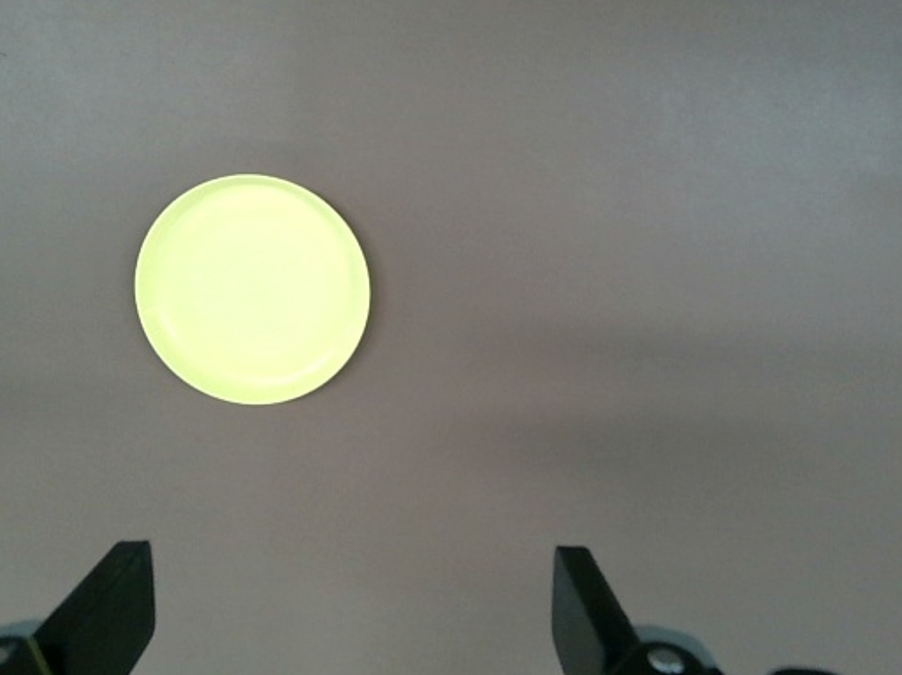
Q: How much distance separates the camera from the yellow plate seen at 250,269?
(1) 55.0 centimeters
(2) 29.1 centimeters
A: 1
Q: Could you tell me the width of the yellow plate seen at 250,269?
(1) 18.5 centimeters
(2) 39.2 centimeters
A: 1
